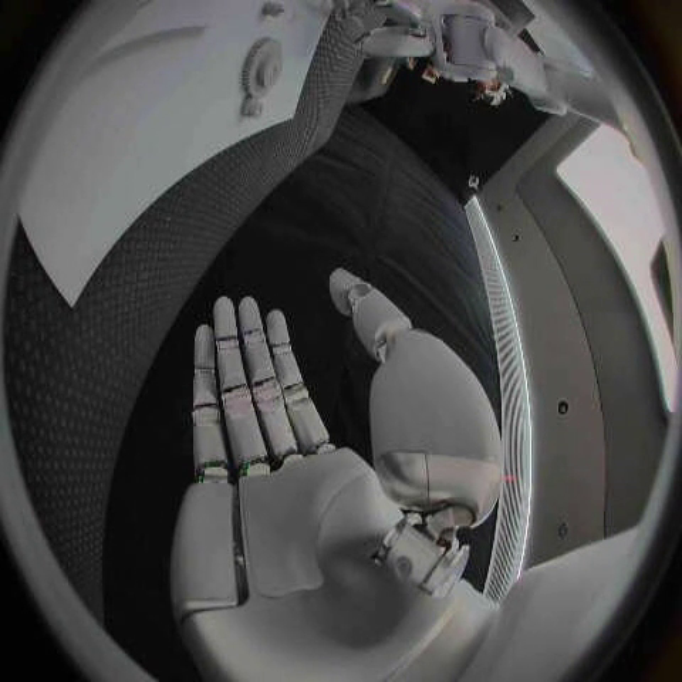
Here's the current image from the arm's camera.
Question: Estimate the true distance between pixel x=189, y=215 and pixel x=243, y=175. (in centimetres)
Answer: 11.8

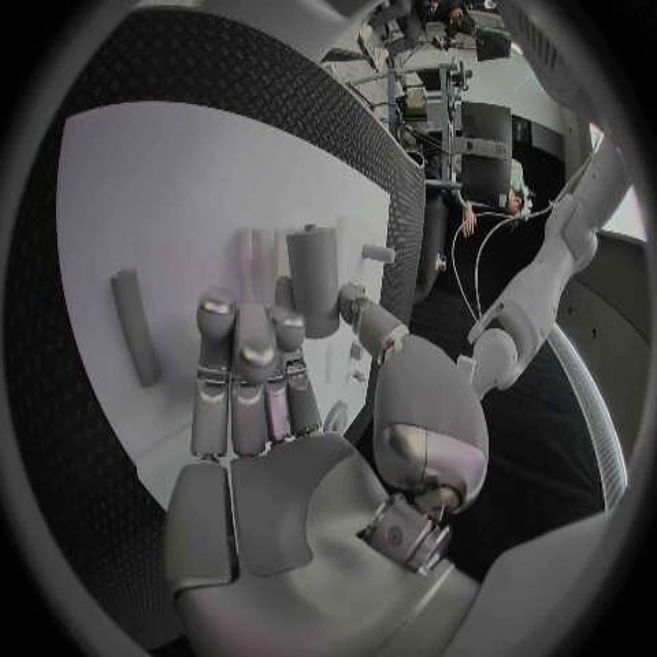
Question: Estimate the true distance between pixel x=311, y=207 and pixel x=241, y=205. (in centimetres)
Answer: 7.0

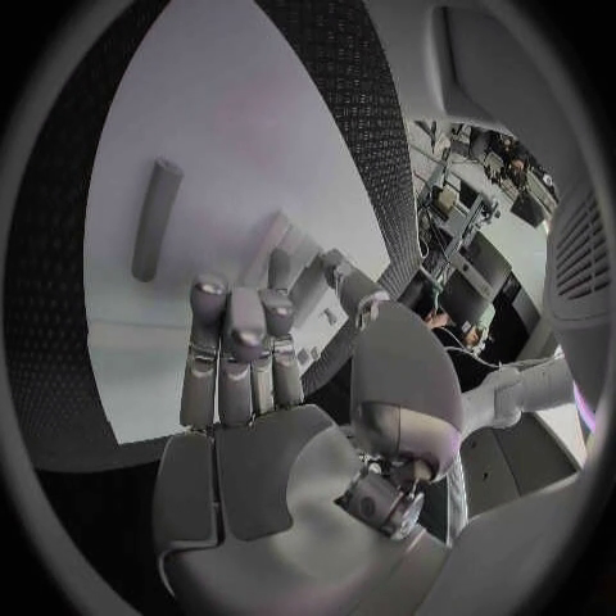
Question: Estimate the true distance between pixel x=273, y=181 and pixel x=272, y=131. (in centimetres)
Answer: 2.7

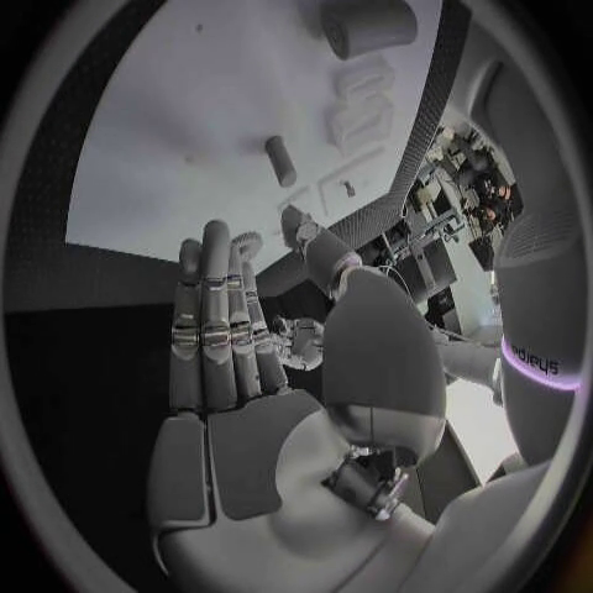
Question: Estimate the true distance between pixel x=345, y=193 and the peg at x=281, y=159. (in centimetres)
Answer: 19.4

